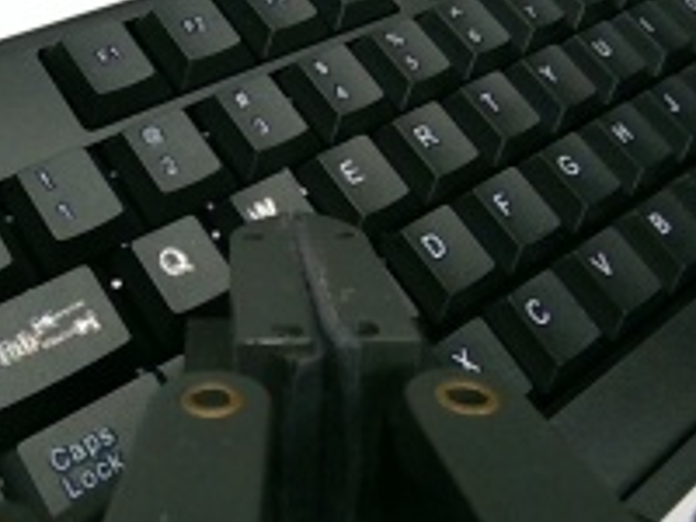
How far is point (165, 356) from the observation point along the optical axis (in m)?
0.113

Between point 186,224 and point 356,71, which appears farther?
point 356,71

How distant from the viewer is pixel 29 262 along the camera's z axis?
4.38 inches

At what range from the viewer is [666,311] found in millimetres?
154

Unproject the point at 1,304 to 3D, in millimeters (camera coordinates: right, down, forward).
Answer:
(-50, 6, 103)

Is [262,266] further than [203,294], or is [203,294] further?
[203,294]

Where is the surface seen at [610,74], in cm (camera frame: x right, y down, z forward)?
(5.6, -4.1, 17.3)

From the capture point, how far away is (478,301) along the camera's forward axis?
0.140 m

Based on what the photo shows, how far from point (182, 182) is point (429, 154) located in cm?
4.8

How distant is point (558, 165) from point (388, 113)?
0.035 m

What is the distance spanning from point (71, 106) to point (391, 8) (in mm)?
74

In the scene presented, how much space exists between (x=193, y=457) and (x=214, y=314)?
5.6 centimetres

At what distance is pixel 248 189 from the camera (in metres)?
0.127

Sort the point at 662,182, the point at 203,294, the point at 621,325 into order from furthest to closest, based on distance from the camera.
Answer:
the point at 662,182
the point at 621,325
the point at 203,294

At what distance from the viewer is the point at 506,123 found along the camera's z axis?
0.153 meters

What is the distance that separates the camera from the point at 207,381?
0.070m

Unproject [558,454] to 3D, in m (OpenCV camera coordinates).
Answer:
(0.017, 0.016, 0.065)

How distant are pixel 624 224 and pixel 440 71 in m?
0.046

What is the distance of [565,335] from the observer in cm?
13.6

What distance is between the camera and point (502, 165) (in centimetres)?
15.5

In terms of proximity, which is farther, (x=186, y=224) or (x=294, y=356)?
(x=186, y=224)

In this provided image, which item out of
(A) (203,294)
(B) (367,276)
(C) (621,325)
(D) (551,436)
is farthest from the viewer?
(C) (621,325)

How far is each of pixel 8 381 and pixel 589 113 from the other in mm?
130
